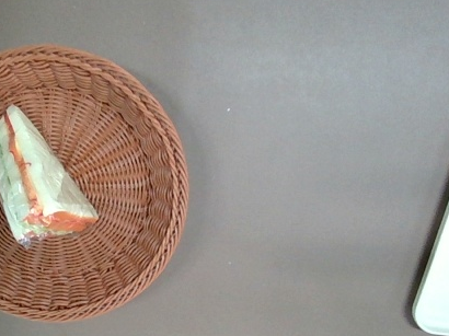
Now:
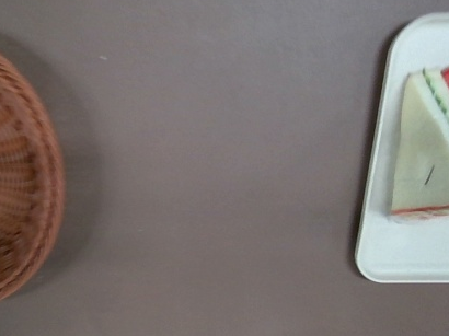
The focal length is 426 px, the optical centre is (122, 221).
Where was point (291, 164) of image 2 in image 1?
[371, 222]
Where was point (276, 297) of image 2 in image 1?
[337, 335]
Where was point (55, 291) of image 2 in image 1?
[140, 309]
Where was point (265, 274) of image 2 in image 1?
[331, 314]
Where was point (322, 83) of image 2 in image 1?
[409, 157]
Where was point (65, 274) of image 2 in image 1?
[153, 294]
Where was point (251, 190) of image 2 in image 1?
[333, 240]
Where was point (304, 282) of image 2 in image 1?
[364, 326]
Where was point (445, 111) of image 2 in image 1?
out of view
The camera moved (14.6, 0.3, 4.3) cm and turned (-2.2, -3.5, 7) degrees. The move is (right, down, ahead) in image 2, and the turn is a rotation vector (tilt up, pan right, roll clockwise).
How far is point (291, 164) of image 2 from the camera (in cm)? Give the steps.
Same point in image 1: (371, 222)
Lens distortion: small
Corrected for the turn = (371, 222) rotated by (2.2, 3.5, -7) degrees = (405, 172)
Shift in x = 405 - 291 = 114 px
Pixels from centre = 405 - 122 = 283 px
Depth = (focal length * move right - pixels from centre * move ahead) / shift = (426 * 14.6 - 283 * 4.3) / 114 = (6219.6 - 1216.9) / 114 = 5002.7 / 114 = 43.9 cm
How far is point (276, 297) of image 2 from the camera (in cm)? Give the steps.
Same point in image 1: (337, 335)
Lens distortion: small
Corrected for the turn = (337, 335) rotated by (2.2, 3.5, -7) degrees = (380, 292)
Shift in x = 380 - 276 = 104 px
Pixels from centre = 380 - 122 = 258 px
Depth = (focal length * move right - pixels from centre * move ahead) / shift = (426 * 14.6 - 258 * 4.3) / 104 = (6219.6 - 1109.4) / 104 = 5110.2 / 104 = 49.1 cm
